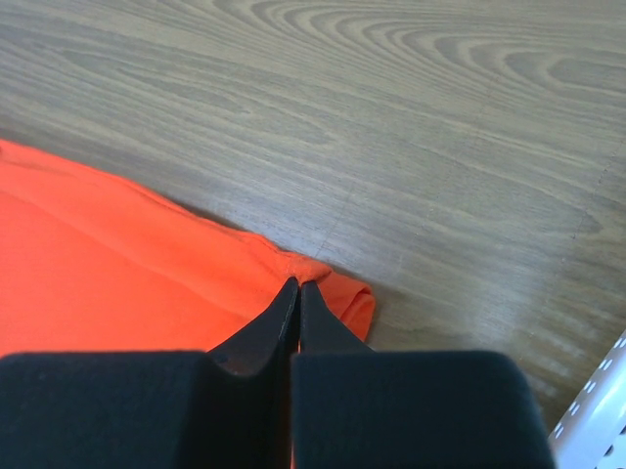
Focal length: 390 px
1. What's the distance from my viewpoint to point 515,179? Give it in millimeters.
204 millimeters
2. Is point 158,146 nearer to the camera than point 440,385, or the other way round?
point 440,385
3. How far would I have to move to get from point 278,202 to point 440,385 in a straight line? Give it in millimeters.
221 millimeters
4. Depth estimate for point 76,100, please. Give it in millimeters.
326 millimeters
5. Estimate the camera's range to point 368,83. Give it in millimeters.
241 millimeters
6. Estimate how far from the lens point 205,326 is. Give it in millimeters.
243 millimeters
